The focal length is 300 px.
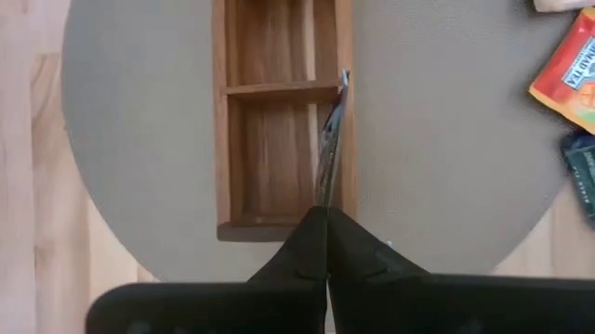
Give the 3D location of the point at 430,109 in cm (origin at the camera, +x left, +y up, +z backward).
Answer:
(-9.0, 3.9, -19.9)

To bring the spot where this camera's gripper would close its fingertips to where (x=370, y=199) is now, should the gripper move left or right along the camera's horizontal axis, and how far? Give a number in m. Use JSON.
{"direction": "right", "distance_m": 0.041}

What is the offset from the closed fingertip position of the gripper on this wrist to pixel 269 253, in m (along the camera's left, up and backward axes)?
(0.029, -0.042, -0.104)

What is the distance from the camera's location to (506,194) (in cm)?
19.2

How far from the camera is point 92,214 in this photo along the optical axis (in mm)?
234

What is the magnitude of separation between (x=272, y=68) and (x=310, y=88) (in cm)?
5.5

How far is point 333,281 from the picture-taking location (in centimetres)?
8.6

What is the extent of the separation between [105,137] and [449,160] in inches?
9.93

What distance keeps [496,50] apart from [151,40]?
244 millimetres

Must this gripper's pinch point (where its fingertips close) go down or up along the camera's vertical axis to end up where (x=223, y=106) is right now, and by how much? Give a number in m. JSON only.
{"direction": "up", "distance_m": 0.054}

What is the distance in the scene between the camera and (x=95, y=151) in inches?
9.18

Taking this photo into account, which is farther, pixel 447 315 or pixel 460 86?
pixel 460 86

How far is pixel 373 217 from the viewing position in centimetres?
20.4

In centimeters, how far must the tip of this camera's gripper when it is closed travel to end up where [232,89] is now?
9.9

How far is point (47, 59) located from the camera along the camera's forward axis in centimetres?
24.0

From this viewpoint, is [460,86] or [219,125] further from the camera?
[460,86]

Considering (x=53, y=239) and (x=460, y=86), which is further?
(x=53, y=239)

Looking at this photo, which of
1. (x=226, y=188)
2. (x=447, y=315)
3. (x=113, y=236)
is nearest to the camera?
(x=447, y=315)

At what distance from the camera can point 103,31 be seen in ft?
0.765

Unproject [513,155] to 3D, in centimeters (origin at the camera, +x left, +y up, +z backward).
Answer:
(-14.1, 0.9, -19.2)

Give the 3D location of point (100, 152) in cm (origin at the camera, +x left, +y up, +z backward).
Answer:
(15.1, 1.3, -23.3)

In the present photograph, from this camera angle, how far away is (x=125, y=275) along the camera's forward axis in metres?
0.230

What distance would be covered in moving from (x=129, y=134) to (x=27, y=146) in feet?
0.303

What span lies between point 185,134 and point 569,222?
0.864ft

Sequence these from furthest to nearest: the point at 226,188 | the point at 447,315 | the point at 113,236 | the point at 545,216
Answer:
the point at 113,236 → the point at 545,216 → the point at 226,188 → the point at 447,315

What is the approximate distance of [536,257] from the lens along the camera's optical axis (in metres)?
0.190

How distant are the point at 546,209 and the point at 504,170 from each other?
0.115 ft
